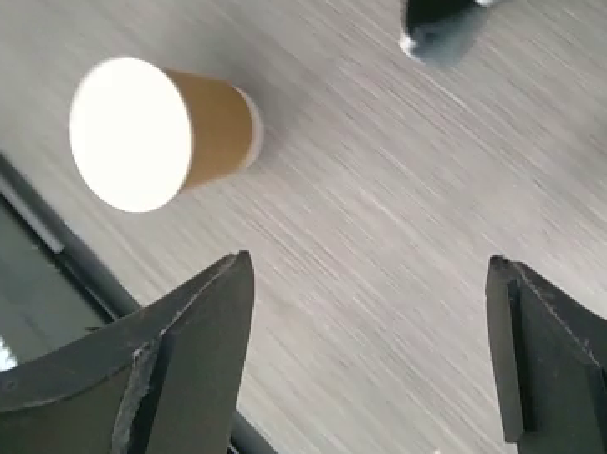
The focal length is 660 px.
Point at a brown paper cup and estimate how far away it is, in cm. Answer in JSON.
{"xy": [154, 131], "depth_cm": 36.6}
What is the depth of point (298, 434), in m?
0.468
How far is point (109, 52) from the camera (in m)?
0.492
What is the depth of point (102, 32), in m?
0.492
